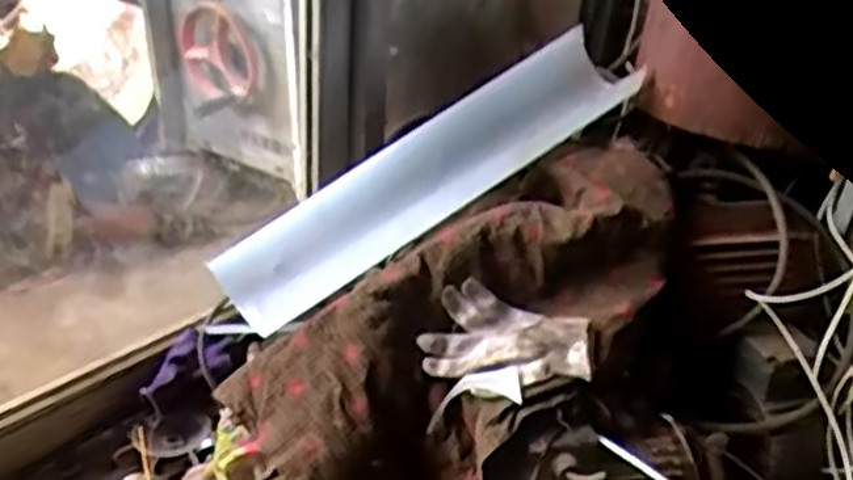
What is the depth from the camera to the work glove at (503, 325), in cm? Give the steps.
Opposite edges: (416, 338), (589, 354)
Physical span parallel to the image plane: about 20.1 cm
Apparent span = sqrt((589 - 416)^2 + (354 - 338)^2) = 174 px
Focal length: about 850 px
Depth = focal length * physical span / apparent span = 850 * 20.1 / 174 = 98.2 cm
